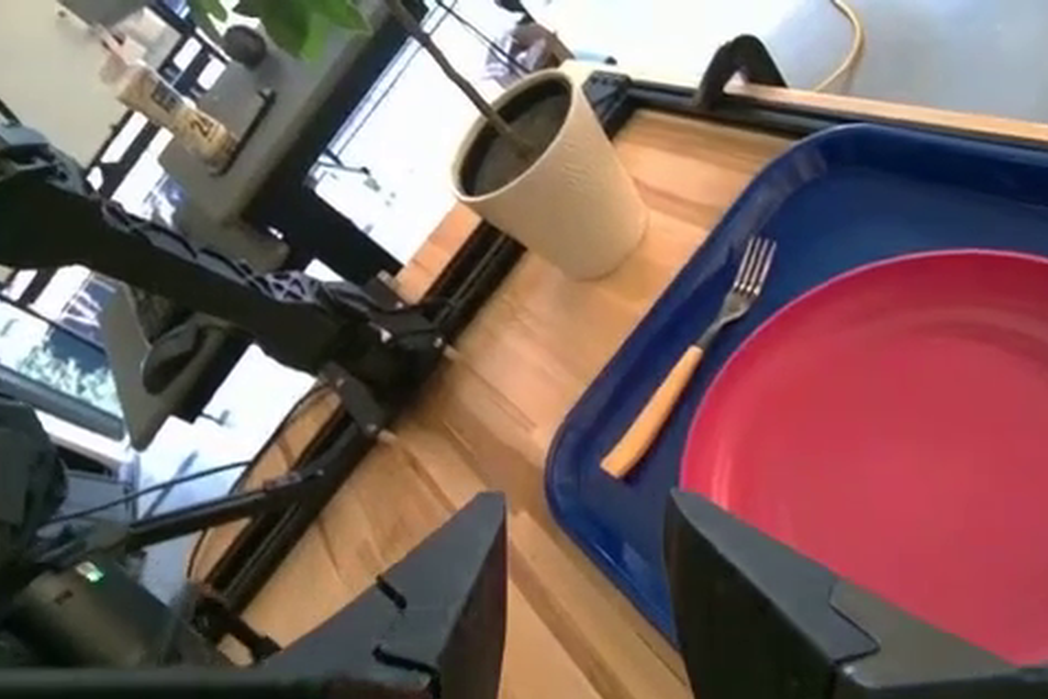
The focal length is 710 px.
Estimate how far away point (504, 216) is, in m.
0.561
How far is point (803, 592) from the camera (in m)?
0.072
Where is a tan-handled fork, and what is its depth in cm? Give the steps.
Pixel: (636, 440)
Endpoints: (616, 475), (770, 242)
Size in the image = √((770 - 616)² + (475 - 242)²) = 279 px
Real size ≈ 20.6 cm
Distance from the camera = focal length · real size / size in the image = 710 · 20.6 / 279 = 52.4 cm
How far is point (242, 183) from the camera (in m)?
0.959
